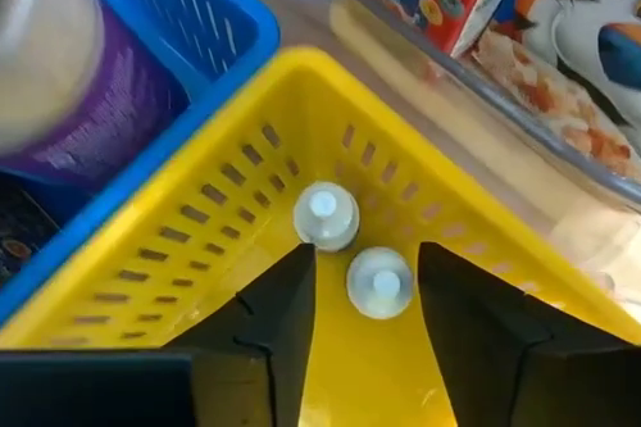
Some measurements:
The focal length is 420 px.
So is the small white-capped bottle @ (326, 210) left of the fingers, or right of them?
Left.

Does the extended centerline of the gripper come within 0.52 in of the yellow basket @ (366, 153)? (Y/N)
N.

